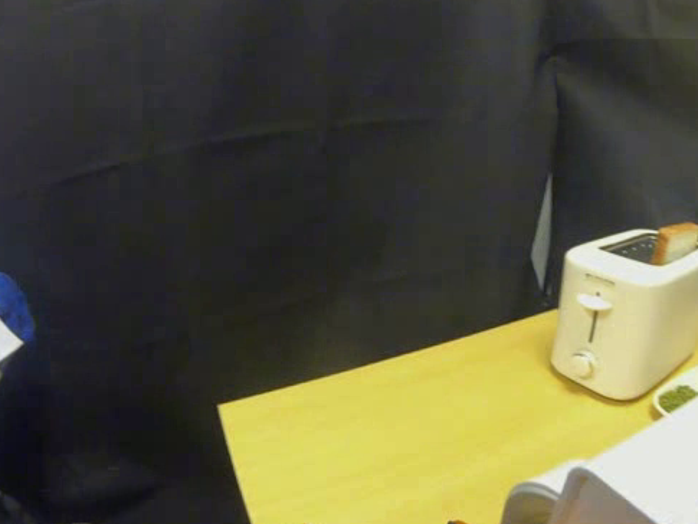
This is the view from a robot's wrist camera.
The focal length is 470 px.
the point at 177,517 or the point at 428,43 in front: point at 428,43
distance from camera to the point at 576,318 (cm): 46.8
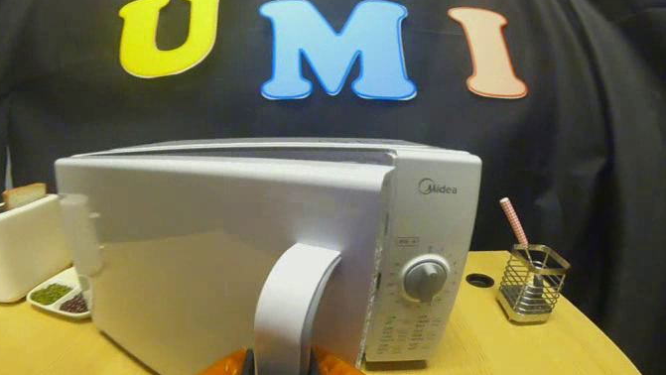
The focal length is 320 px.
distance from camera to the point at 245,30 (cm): 66.3
